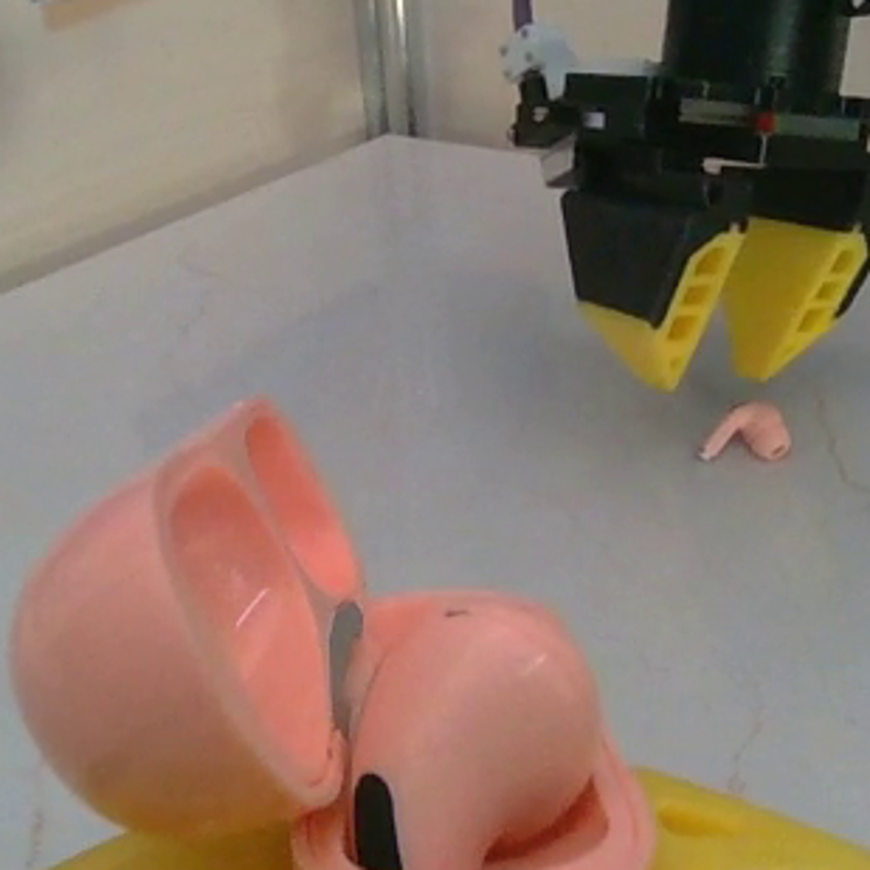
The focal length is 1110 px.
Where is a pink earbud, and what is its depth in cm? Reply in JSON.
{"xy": [474, 716], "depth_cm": 6.5}
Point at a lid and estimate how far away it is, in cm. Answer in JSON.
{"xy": [187, 620], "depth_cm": 5.5}
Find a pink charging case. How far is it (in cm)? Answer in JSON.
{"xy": [175, 691], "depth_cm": 5.5}
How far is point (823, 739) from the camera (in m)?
0.271
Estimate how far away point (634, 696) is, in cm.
28.8
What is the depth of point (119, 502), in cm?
6.2
